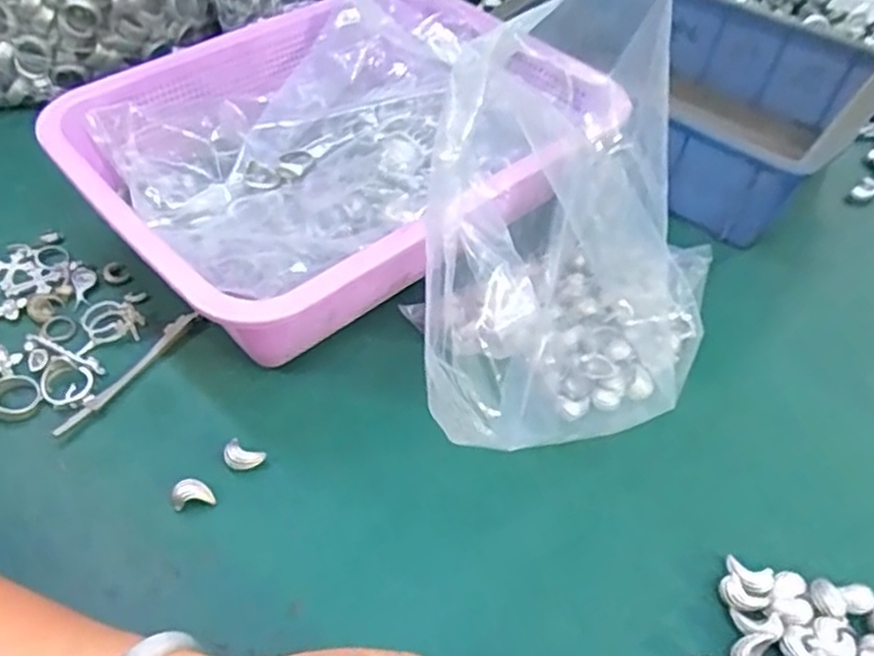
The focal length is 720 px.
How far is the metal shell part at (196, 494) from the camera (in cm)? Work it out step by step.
Edge pixels: (170, 496), (215, 496)
Actual span ≈ 2.1 cm
Span in pixels = 215 - 170 = 45 px
Distance = focal length × actual span / span in pixels = 720 × 2.1 / 45 = 33.6 cm
